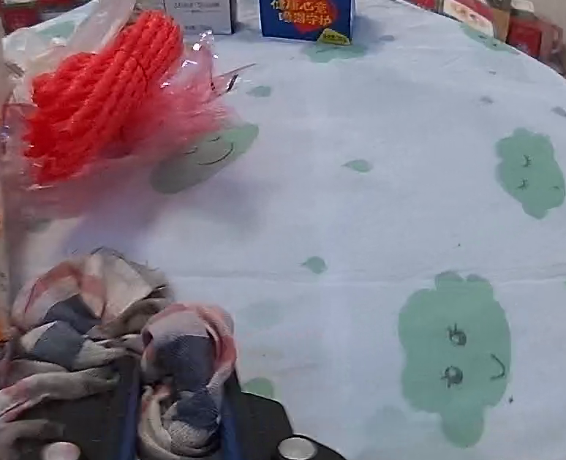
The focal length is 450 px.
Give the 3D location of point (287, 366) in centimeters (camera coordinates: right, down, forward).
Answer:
(0.2, 4.3, 14.1)

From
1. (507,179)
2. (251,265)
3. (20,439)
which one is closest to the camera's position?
(20,439)

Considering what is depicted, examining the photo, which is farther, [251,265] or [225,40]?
[225,40]

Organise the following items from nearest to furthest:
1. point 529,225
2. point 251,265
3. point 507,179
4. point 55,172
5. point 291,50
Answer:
point 55,172 < point 251,265 < point 529,225 < point 507,179 < point 291,50

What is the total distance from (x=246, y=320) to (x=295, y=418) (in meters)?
0.039

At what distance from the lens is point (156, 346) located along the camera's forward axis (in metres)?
0.104

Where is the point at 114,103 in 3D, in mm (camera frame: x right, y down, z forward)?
(-60, -47, 153)

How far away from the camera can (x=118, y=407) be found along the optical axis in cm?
8.4

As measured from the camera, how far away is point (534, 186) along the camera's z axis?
212 millimetres

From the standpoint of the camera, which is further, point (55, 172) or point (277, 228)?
point (277, 228)

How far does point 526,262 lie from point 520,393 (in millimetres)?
62

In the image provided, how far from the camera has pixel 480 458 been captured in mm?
118

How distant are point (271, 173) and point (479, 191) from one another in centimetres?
10.3

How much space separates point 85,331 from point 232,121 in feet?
0.516

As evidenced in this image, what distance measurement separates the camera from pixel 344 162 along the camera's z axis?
0.716ft

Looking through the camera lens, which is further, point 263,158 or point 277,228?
point 263,158

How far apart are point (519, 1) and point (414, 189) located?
231.4cm

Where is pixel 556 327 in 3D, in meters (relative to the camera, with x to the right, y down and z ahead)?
(0.110, 0.035, 0.152)

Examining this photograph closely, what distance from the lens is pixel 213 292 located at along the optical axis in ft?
0.525

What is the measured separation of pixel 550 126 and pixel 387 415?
22.7 centimetres

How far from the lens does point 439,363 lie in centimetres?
14.2

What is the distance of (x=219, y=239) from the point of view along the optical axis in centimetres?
17.9

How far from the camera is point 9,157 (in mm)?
161
